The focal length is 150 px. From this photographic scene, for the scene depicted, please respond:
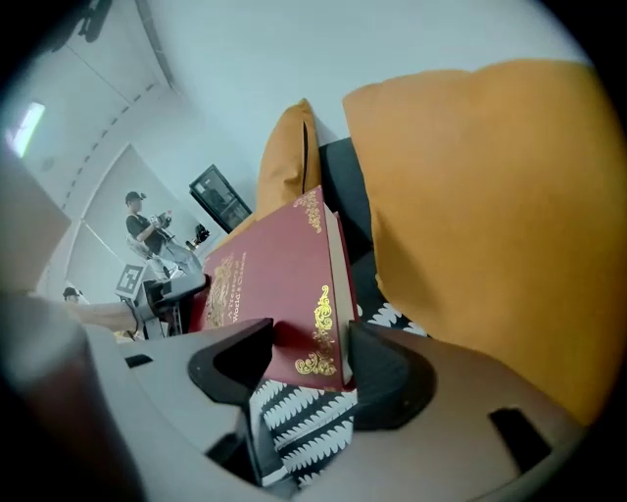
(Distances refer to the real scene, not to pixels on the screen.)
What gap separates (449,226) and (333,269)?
4.05 inches

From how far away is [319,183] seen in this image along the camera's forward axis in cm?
41.7

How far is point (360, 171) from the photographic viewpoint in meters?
0.334

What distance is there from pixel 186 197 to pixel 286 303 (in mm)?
2716

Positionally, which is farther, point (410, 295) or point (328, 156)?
point (328, 156)

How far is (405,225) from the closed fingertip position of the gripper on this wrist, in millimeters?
139

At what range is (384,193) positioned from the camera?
0.494ft

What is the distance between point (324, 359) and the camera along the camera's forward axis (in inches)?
2.99

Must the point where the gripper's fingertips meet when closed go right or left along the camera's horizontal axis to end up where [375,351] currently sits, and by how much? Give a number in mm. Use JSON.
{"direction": "right", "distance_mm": 36}

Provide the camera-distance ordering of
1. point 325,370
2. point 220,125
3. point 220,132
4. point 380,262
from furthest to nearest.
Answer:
point 220,132 > point 220,125 > point 380,262 > point 325,370

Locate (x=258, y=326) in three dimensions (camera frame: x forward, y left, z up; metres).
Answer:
(0.076, 0.032, -0.044)

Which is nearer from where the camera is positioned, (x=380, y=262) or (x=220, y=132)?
(x=380, y=262)

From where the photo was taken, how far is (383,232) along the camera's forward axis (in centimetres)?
19.2

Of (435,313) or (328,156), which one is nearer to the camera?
(435,313)

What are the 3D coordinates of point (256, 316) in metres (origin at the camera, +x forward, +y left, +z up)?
(0.106, 0.045, -0.052)

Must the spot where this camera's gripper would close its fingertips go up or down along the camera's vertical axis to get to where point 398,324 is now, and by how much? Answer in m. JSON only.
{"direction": "down", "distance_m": 0.099}

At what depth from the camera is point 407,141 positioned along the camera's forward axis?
95 millimetres

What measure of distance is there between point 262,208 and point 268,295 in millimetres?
395

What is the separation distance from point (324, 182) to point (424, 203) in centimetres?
37.2

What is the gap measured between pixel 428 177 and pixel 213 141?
2634 mm

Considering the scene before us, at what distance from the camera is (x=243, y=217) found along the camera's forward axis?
171.9 centimetres

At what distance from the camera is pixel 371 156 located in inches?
5.49

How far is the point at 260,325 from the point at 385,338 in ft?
0.223

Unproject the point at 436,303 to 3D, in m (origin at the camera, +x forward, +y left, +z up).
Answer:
(0.156, -0.162, -0.070)

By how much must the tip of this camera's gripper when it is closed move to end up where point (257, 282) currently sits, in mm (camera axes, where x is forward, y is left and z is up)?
(9, 39, 26)

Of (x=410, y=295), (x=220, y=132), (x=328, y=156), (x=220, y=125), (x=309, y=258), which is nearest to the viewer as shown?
(x=309, y=258)

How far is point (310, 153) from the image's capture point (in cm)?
37.4
